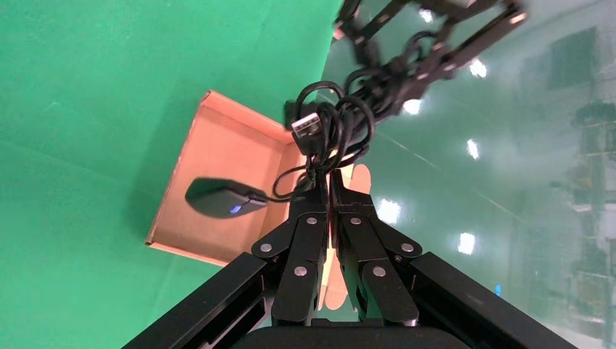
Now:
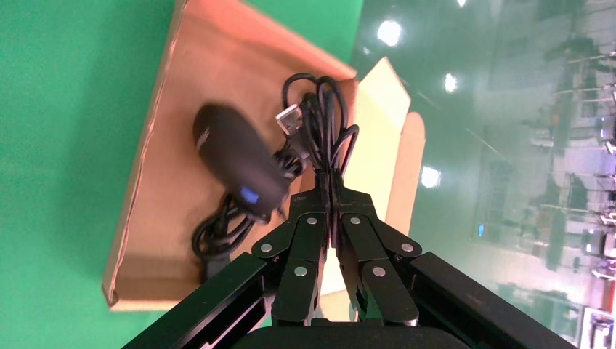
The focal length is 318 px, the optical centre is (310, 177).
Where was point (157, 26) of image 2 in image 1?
[193, 114]
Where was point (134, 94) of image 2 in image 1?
[179, 147]
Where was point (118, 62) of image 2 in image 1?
[172, 132]
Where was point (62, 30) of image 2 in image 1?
[149, 118]
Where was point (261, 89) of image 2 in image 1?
[250, 146]
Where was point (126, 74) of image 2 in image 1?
[176, 138]
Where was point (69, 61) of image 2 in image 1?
[150, 132]
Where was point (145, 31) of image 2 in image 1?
[187, 117]
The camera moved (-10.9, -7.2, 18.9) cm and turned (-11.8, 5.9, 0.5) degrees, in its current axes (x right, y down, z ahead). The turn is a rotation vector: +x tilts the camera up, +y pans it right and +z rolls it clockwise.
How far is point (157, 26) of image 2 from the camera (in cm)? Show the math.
Match in image 1: (193, 114)
Lens distortion: small
Corrected for the turn = (193, 114) rotated by (11.8, -5.9, -0.5) degrees = (144, 38)
Shift in x = 144 - 157 = -13 px
Pixels from centre = 144 - 310 = -166 px
Depth = (focal length · move right - pixels from centre · move ahead) / shift = (318 · (-10.9) - (-166) · 18.9) / (-13) = (-3466.2 - (-3137.4)) / (-13) = -328.8 / (-13) = 25.3 cm
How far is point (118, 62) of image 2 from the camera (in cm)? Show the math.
Match in image 1: (172, 132)
Lens distortion: small
Corrected for the turn = (172, 132) rotated by (11.8, -5.9, -0.5) degrees = (121, 59)
Shift in x = 121 - 118 = 3 px, too small to triangulate
Estimated depth ≈ 23.8 cm
